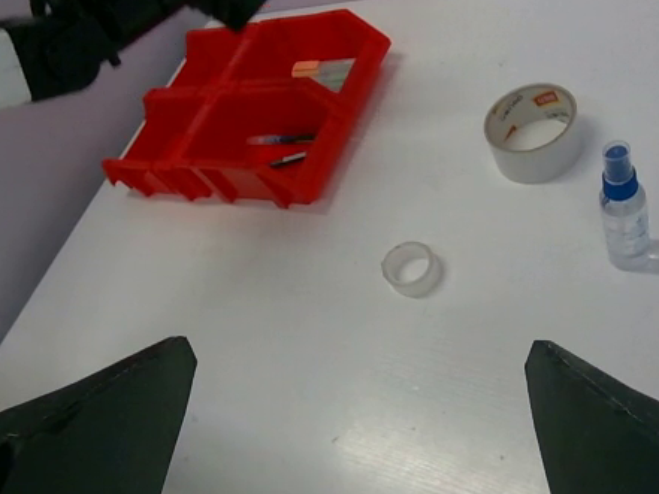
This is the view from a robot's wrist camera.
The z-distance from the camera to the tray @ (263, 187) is 657 mm.
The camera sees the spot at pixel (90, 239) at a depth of 849 mm.
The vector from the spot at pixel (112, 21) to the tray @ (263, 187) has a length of 220 mm.
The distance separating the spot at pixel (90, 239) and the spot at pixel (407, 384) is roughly 550 mm.
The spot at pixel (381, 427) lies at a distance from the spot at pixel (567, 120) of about 335 mm.
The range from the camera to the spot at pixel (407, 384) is 494 mm.
